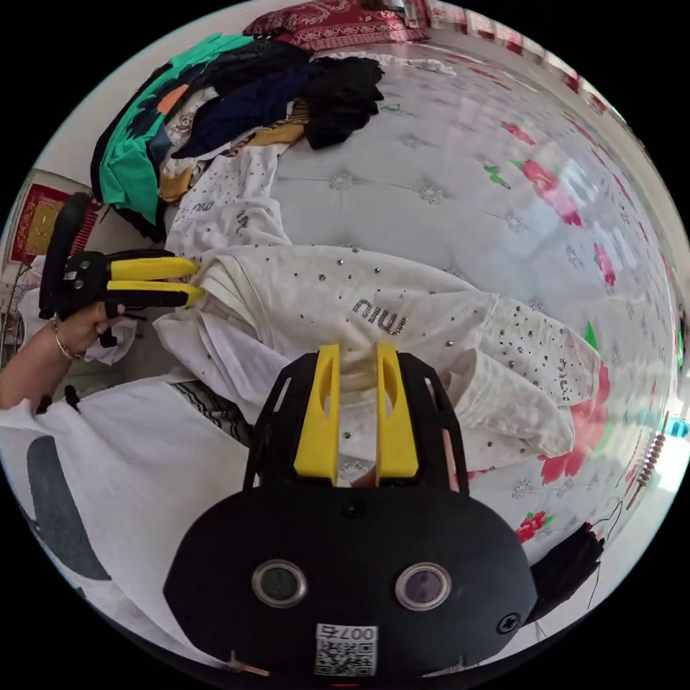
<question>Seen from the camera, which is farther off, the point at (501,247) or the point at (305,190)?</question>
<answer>point at (305,190)</answer>
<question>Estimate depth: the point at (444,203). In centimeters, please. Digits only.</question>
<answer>21.9</answer>
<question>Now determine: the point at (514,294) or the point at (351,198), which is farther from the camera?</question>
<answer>point at (351,198)</answer>
